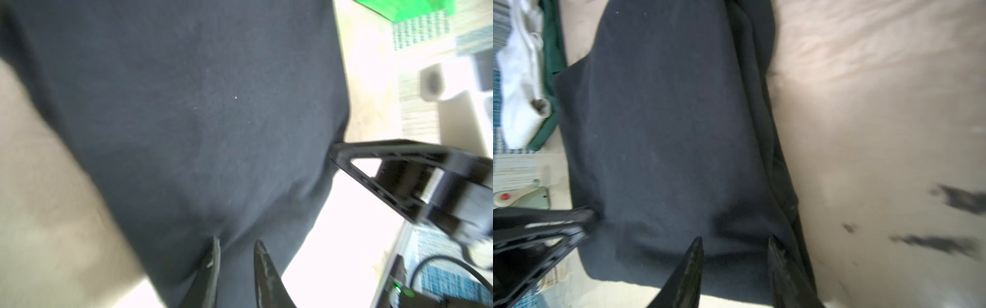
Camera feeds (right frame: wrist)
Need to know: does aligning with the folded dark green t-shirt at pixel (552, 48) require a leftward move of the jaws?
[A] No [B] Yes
[B]
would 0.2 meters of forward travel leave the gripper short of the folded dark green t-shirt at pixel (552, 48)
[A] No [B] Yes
[B]
